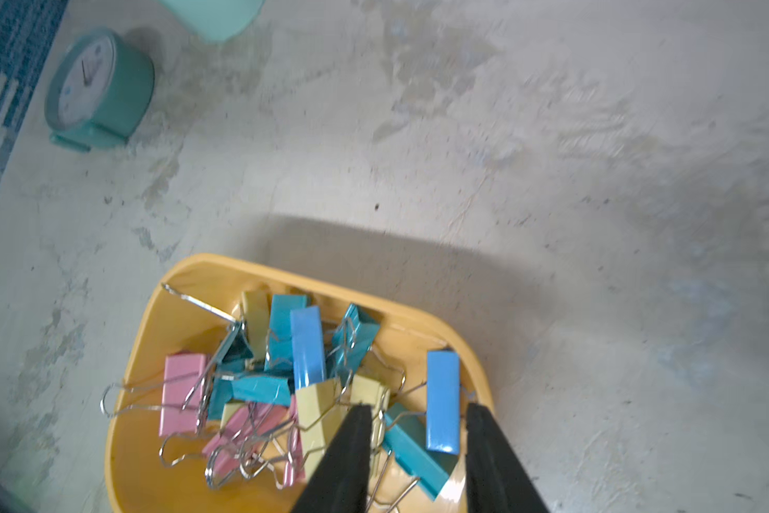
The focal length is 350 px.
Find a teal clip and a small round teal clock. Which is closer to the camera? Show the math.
Teal clip: at (429, 465), depth ≈ 20.8 cm
Small round teal clock: at (102, 80), depth ≈ 37.9 cm
Comparison: 20.8 < 37.9
Answer: teal clip
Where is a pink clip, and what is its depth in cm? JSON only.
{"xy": [185, 365], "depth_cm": 25.5}
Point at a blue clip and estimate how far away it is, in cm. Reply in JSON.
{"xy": [442, 360], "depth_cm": 19.3}
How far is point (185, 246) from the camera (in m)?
0.34
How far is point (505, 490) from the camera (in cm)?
6.6
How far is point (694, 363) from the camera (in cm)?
19.2
